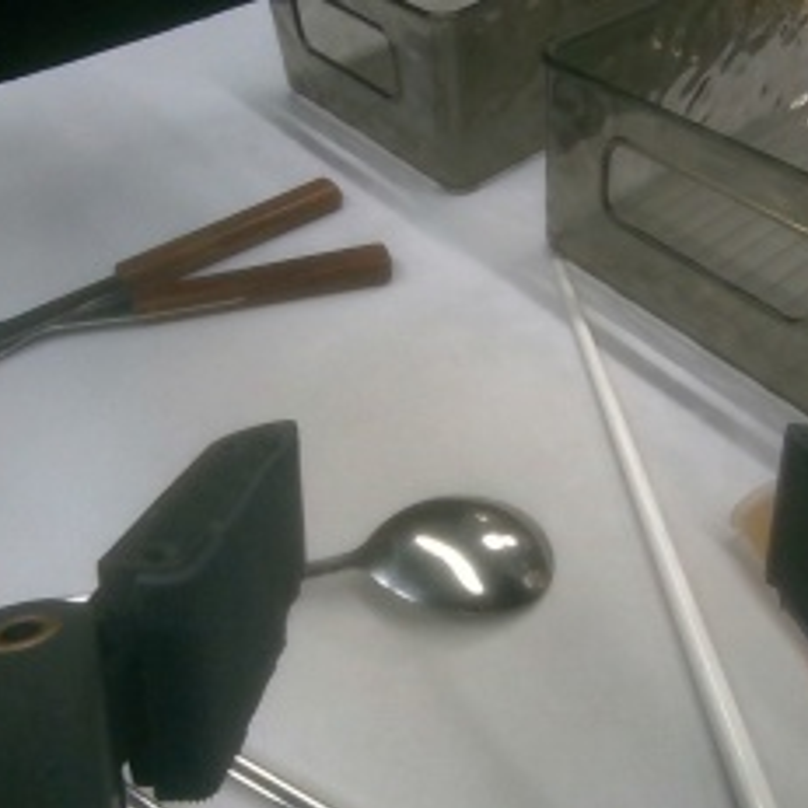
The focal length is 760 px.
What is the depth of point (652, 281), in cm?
26.1
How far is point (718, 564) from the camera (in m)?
0.21
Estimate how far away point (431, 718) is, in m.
0.18
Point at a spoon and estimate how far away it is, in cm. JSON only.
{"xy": [456, 557], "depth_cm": 20.6}
